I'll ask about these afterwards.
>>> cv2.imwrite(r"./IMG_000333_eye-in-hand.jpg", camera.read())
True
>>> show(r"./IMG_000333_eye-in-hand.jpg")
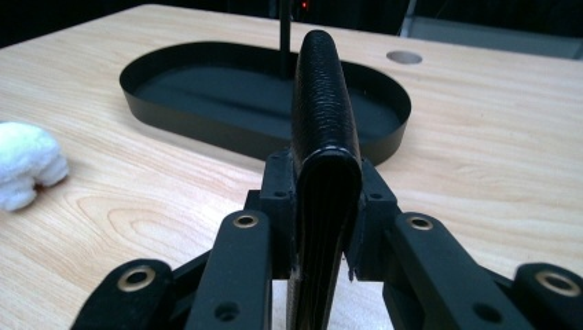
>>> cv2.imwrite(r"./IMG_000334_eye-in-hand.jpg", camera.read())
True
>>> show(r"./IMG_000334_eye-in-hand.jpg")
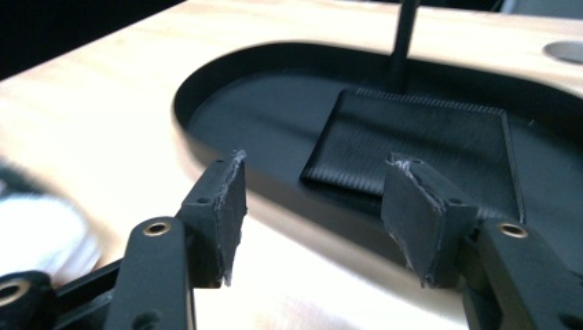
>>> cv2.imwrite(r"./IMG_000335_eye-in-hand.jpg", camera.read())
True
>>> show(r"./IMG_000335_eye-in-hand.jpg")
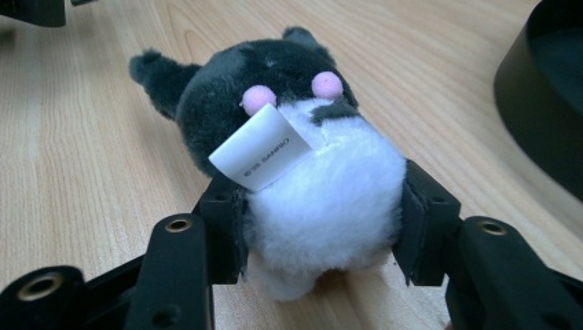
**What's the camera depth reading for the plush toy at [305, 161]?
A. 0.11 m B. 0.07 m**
B

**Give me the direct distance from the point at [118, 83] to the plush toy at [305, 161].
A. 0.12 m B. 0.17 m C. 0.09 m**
B

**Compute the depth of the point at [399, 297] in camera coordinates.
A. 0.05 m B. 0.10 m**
B

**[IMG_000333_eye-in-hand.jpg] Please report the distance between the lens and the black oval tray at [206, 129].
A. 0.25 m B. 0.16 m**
A

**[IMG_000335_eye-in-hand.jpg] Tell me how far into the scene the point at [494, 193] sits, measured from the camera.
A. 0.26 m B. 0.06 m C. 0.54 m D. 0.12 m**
D

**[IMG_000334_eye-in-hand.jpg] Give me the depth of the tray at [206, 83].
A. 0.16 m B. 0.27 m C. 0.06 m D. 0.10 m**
B

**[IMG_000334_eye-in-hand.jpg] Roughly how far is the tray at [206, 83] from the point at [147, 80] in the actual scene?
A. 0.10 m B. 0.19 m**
A

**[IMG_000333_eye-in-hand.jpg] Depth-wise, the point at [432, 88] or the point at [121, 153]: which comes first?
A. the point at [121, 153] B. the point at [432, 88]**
A

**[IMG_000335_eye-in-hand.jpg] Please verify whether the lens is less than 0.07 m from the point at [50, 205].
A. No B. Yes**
A

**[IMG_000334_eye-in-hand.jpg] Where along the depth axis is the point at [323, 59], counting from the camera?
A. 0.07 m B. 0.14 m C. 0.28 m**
C

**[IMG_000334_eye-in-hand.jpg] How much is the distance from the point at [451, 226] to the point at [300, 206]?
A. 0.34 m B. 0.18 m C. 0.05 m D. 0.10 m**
D

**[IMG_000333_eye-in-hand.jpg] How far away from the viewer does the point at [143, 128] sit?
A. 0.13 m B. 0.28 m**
B

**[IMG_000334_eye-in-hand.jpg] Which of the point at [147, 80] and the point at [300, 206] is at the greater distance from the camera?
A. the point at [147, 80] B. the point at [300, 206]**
A

